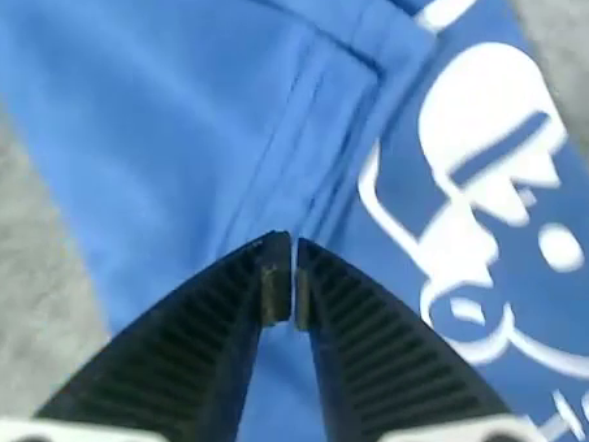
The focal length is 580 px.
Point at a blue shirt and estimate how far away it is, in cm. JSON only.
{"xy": [152, 91], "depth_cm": 14.7}
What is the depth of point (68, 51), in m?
0.151
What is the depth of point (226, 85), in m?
0.145
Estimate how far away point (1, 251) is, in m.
0.177
